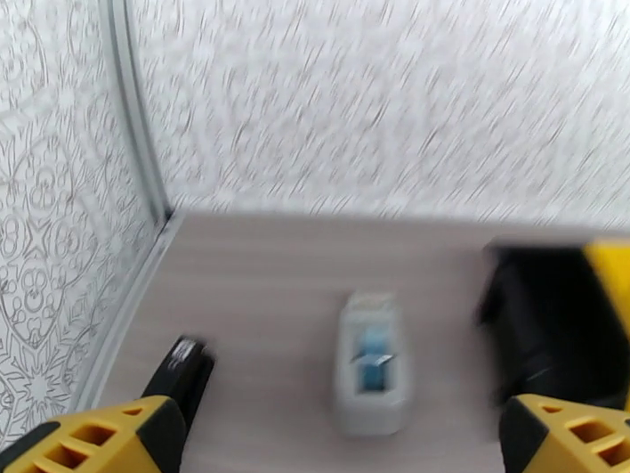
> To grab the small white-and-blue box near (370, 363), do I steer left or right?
I'd say right.
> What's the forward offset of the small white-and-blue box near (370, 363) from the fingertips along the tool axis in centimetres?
Close to 13.7 cm.
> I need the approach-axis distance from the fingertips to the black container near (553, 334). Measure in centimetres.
19.5 cm or so.
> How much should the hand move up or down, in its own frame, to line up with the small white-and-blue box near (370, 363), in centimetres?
It's 10.9 cm down in the gripper's frame.
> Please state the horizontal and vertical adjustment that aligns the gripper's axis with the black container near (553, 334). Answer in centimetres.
Shift 23.4 cm to the right and 14.6 cm down.
